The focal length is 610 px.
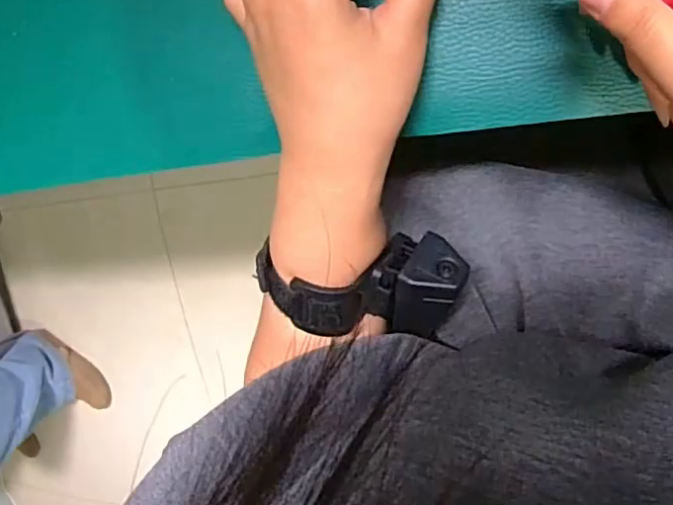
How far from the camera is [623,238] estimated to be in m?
0.313

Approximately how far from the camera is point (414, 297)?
11.81 inches

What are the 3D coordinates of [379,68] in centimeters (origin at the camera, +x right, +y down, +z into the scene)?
(1.6, -7.5, 24.0)

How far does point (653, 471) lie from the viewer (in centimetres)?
18.5

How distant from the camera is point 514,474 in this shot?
0.630 ft

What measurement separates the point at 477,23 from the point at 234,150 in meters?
0.136

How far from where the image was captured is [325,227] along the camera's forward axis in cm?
28.1

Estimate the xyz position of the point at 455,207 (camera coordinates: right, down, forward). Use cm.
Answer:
(7.5, -2.8, 37.9)

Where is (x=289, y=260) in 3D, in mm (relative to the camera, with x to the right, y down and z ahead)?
(-23, 4, 299)

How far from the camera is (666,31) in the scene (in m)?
0.157

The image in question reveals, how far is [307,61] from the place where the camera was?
0.236m

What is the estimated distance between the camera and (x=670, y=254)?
30.1cm

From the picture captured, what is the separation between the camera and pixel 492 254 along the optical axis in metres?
0.356

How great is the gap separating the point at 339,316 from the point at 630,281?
0.156 metres

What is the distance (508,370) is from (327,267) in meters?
0.101
